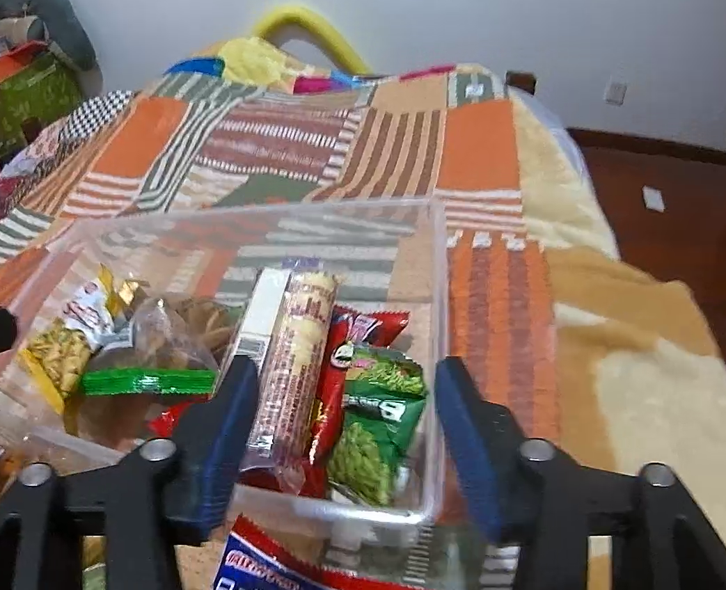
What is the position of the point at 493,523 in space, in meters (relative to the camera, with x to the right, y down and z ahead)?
(0.024, 0.042, 0.068)

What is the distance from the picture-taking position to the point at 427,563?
15.7 centimetres

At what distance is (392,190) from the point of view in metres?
0.479

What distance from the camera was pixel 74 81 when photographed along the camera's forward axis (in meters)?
1.338

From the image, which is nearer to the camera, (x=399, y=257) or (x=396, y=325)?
(x=396, y=325)

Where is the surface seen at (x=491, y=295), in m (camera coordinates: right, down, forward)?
(0.077, 0.001, 0.249)

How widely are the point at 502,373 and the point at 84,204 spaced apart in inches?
23.65

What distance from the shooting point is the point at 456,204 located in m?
0.446

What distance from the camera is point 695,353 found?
0.209 metres

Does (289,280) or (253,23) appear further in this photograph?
(253,23)

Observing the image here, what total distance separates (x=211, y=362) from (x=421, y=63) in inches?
58.71

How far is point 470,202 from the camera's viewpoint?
447mm

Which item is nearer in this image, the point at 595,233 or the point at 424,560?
the point at 424,560

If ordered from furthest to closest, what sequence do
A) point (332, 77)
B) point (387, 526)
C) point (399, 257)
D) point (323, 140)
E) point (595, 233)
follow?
point (332, 77)
point (323, 140)
point (595, 233)
point (399, 257)
point (387, 526)

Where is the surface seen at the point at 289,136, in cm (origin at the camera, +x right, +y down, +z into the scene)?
(-9.9, -21.4, 55.2)

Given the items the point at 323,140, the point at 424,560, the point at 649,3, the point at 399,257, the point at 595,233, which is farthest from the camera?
the point at 649,3

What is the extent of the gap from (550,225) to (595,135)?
143.9 cm

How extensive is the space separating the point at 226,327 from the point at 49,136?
118.8 cm

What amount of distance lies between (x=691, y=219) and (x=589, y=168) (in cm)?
44.5

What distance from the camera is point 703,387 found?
0.194 metres

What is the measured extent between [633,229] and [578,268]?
3.899ft

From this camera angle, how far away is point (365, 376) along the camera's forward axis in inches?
6.89

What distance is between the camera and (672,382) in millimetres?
196
